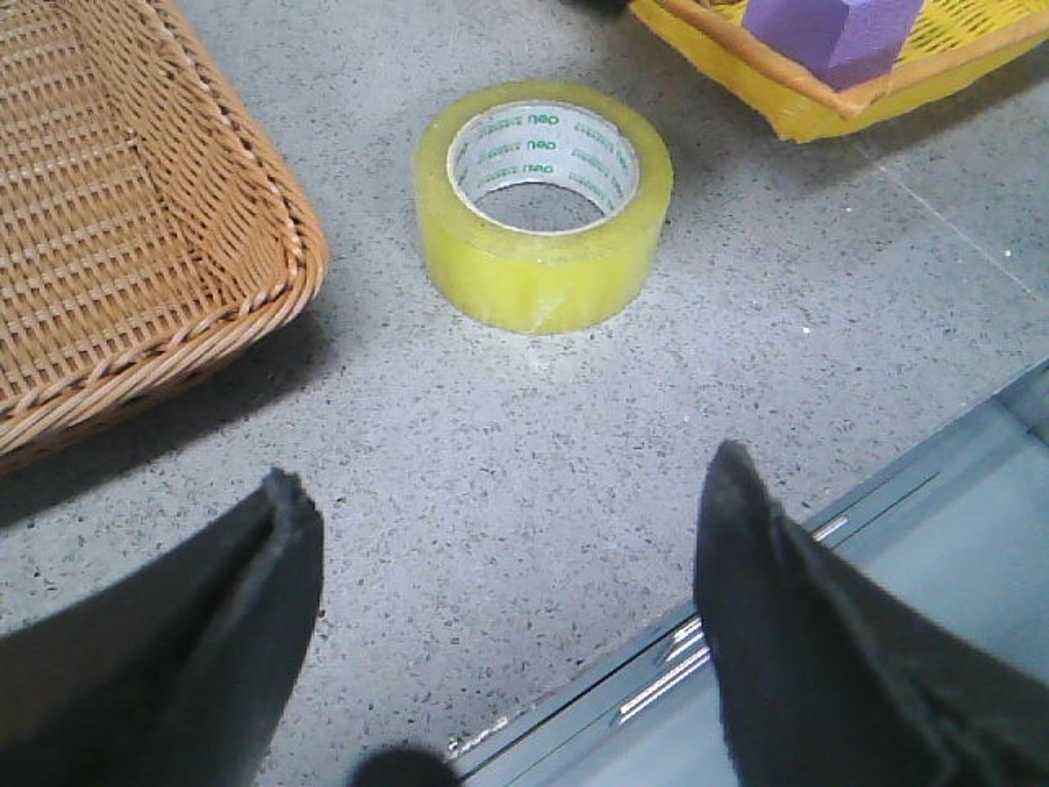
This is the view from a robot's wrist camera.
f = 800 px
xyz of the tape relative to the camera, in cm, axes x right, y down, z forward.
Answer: (1.7, -10.4, 37.9)
